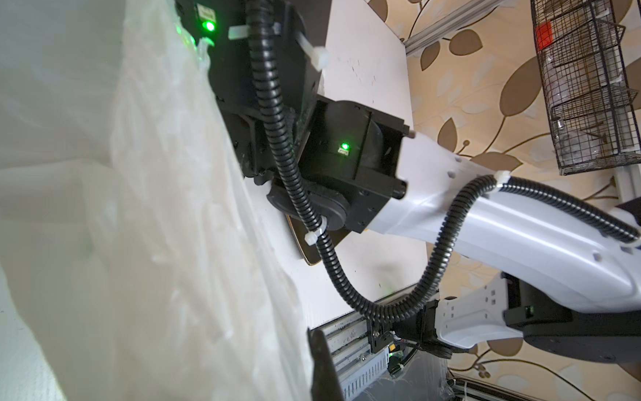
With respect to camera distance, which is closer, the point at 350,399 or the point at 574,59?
the point at 350,399

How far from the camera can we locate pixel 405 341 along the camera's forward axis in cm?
50.1

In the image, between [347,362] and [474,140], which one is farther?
[474,140]

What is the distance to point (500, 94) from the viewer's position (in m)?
0.70

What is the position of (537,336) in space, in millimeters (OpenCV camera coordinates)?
(205, 121, 238)

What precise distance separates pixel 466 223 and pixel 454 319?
325mm

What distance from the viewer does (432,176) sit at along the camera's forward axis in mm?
158

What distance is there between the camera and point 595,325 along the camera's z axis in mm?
190

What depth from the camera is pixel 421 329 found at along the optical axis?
480mm

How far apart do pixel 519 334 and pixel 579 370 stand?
1.740 feet

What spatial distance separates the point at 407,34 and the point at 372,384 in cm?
91.7

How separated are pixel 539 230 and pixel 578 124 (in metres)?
0.54

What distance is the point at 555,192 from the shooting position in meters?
0.16

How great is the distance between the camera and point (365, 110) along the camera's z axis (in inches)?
6.97

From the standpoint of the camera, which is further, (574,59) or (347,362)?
(574,59)

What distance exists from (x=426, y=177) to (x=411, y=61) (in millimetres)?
868

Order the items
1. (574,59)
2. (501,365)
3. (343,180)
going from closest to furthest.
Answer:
(343,180)
(574,59)
(501,365)

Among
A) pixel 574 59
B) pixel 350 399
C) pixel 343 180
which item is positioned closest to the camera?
pixel 343 180

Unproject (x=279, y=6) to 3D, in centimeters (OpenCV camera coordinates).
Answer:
(-1.6, -6.9, 9.3)

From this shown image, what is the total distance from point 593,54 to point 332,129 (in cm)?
66.8

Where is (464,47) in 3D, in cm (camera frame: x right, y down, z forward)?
(43.1, -42.9, 76.1)

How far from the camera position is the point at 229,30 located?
0.313 ft

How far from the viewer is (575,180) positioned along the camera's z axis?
1.937 feet
